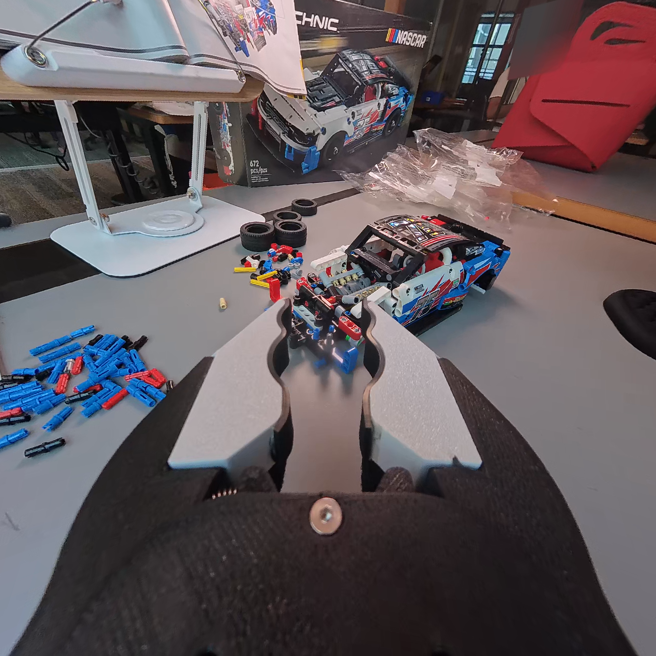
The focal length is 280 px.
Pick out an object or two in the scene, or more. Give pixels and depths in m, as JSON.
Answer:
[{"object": "toy car", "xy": [408, 280], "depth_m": 0.234}, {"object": "grey counter", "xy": [547, 383], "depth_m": 0.229}]

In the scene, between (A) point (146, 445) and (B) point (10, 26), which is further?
(B) point (10, 26)

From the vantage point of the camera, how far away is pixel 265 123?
1.579 feet

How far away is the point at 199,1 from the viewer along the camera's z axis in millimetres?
262

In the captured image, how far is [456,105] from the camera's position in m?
3.639

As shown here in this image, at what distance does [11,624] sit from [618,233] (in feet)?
2.765

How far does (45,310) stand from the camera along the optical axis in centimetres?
24.1

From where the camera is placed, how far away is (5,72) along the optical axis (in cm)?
18.8

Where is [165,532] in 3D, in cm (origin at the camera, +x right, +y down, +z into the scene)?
(-2.8, 3.6, 4.8)

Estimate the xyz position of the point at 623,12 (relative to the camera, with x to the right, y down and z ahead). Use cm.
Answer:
(66.3, -70.8, 61.9)

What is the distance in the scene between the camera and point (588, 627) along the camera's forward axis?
0.041 metres

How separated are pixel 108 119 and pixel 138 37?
4.857 ft

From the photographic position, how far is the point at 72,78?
0.206 meters

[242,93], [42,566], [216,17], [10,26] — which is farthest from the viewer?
[242,93]

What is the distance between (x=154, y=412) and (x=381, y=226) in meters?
0.238

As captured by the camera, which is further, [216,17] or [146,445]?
[216,17]

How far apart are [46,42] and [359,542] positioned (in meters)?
0.346

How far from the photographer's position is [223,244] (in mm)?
358
